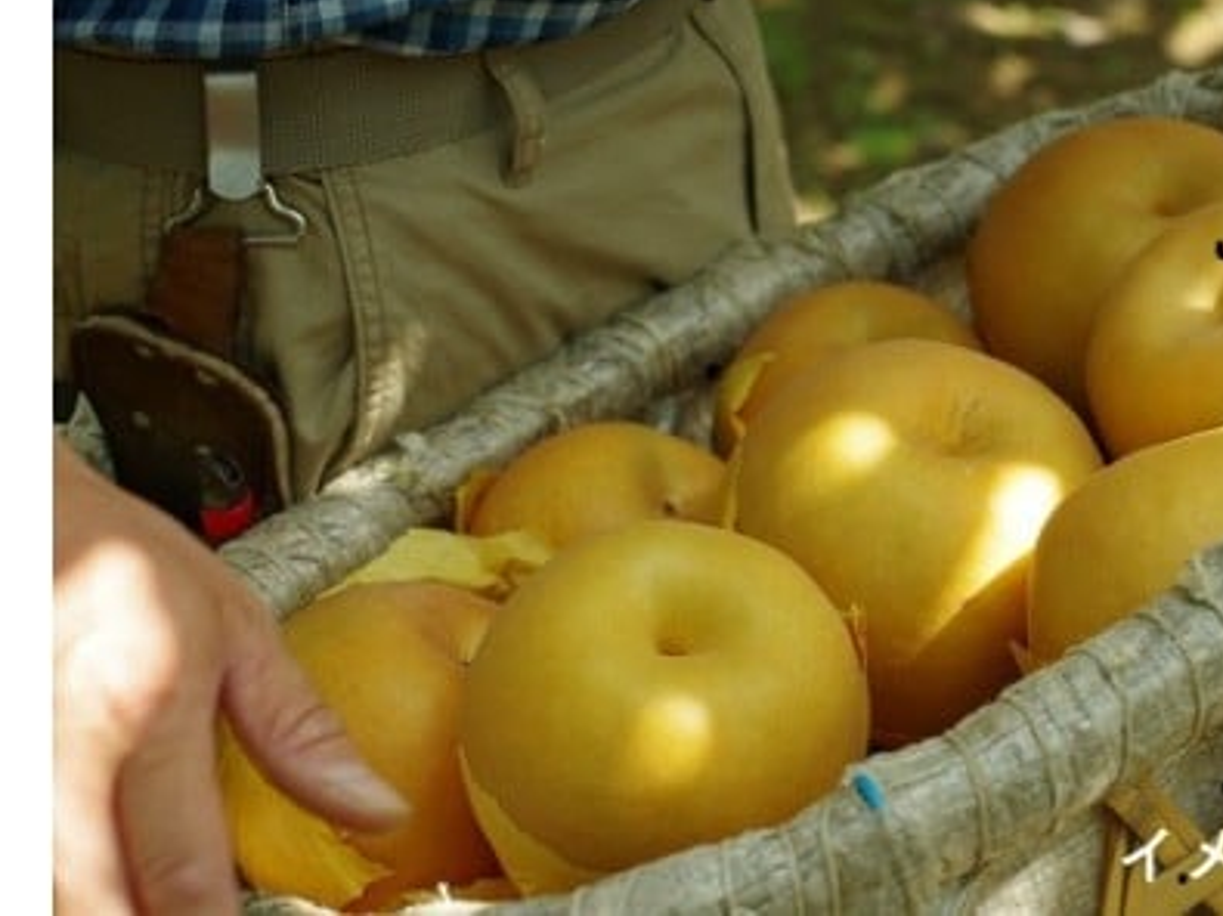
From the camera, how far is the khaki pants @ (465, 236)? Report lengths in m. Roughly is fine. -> About 1.85 m.
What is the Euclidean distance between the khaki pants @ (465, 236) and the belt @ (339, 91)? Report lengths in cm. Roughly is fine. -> It comes to 9 cm.
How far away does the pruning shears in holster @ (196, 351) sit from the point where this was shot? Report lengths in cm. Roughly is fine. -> Close to 181 cm.
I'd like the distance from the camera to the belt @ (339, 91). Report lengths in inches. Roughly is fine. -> It's about 71 in away.
